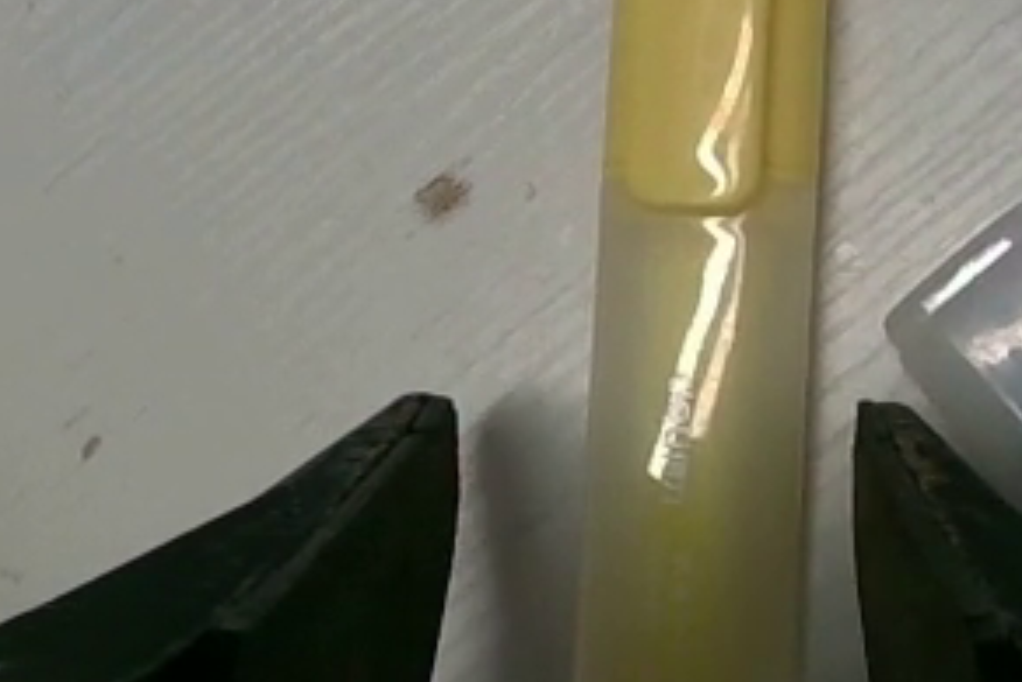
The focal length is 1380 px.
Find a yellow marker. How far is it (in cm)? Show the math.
Position in the image: (691, 624)
Edge pixels: (591, 363), (808, 374)
Size in the image = sqrt((808 - 591)^2 + (374 - 363)^2) = 217 px
Physical size ≈ 2.3 cm
Depth = focal length * physical size / size in the image = 1380 * 2.3 / 217 = 14.6 cm
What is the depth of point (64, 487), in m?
0.171
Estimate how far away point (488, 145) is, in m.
0.164
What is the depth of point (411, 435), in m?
0.131
